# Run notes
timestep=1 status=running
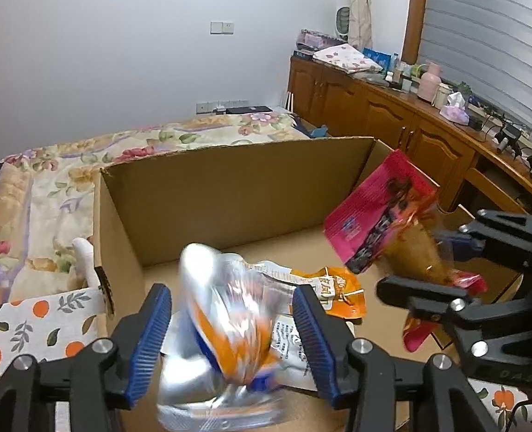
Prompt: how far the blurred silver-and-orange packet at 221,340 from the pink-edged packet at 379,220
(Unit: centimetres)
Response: 11.7 centimetres

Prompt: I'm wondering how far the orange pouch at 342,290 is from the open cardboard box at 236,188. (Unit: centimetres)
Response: 14.5 centimetres

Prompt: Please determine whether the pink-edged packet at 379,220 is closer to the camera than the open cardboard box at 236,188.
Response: Yes

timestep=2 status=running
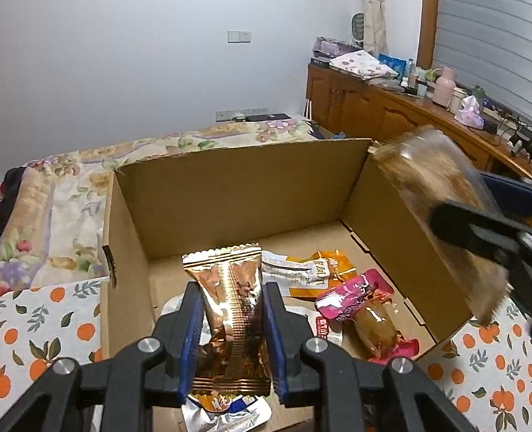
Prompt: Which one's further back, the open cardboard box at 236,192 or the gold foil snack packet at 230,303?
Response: The open cardboard box

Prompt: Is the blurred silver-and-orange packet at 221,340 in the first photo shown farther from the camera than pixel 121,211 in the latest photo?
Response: No

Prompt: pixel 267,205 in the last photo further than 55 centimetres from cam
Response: No

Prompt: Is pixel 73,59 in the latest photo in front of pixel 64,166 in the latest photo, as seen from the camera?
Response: No

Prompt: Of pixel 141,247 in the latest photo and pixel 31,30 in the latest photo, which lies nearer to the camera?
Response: Pixel 141,247 in the latest photo

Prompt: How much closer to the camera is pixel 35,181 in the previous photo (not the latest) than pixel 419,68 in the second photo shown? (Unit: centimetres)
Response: 74.0 centimetres

